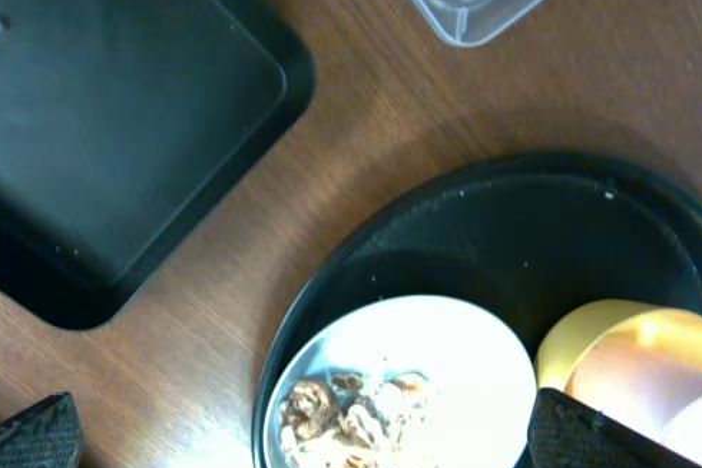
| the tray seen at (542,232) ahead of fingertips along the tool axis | 21 cm |
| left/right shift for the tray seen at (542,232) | 15 cm to the right |
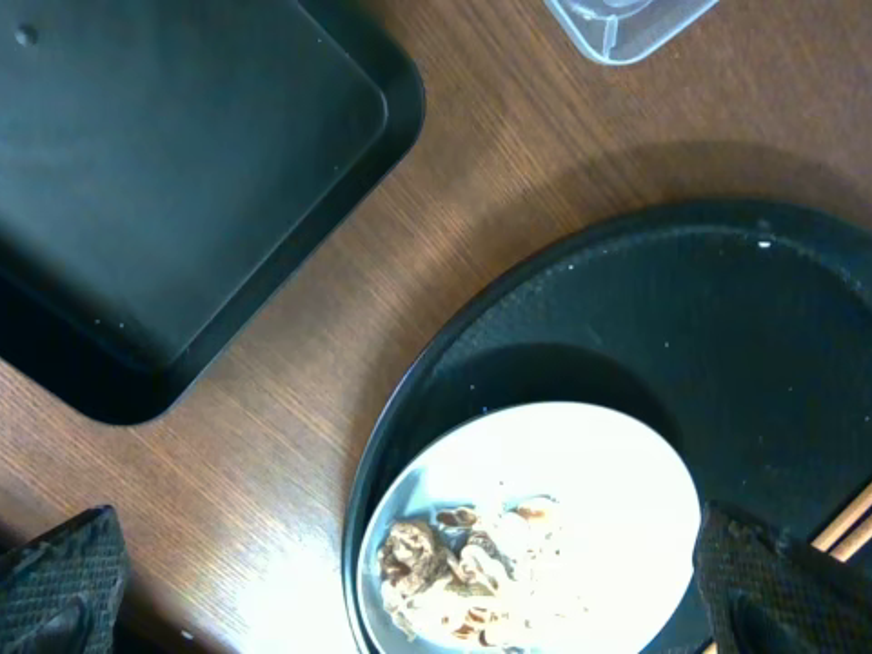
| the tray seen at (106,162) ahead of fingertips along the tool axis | 18 cm |
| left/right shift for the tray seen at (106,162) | 13 cm to the left |
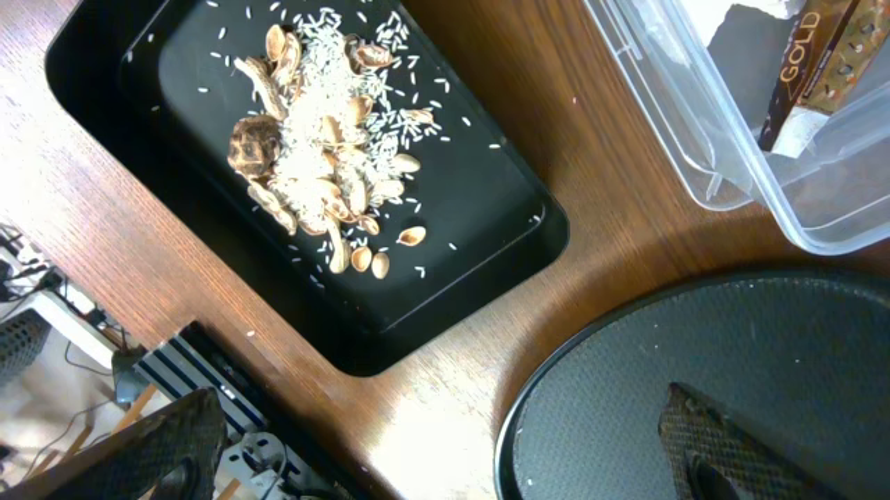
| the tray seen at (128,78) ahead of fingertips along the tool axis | 23 cm |
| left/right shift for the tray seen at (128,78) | 20 cm to the left |
